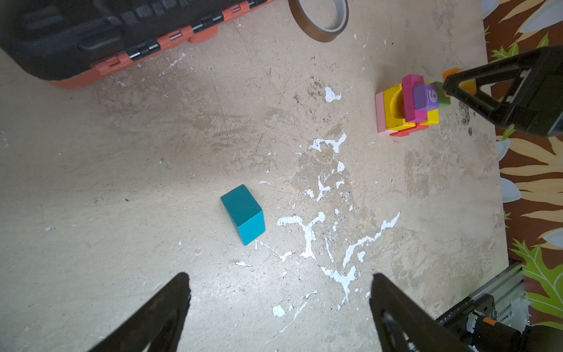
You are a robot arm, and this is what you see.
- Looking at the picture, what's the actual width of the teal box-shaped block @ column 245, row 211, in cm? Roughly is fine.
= 3
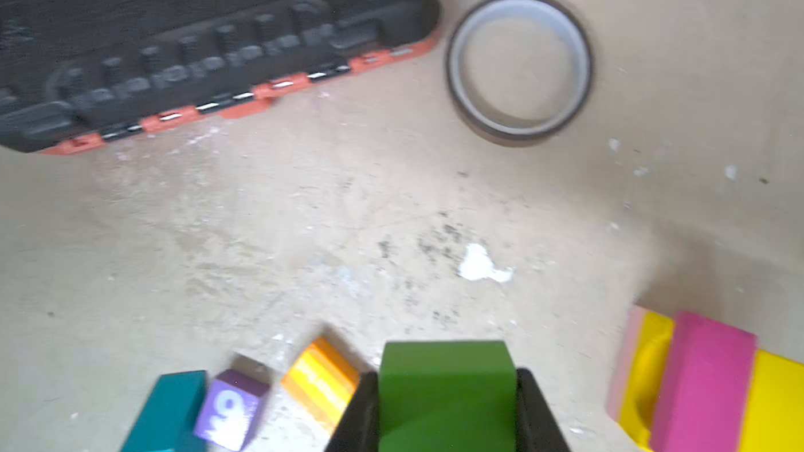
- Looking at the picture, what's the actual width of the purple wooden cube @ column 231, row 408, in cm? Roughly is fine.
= 3
